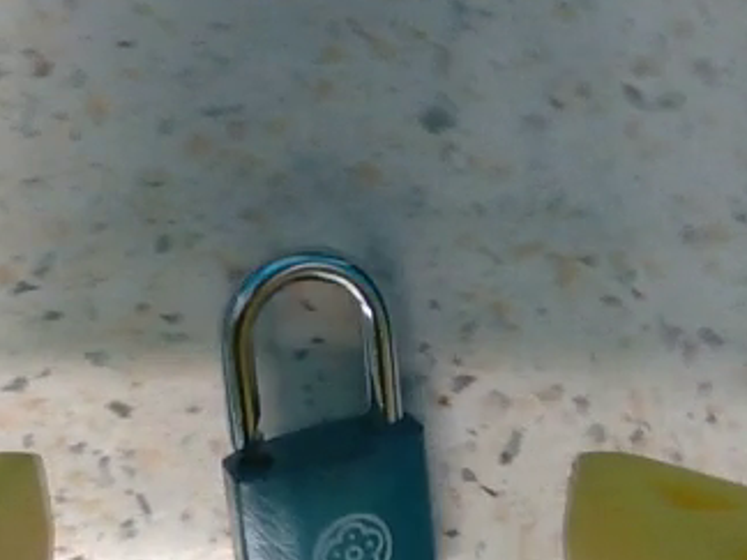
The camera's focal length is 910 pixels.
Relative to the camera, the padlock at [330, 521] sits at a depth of 11 centimeters.
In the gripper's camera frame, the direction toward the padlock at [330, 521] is down.
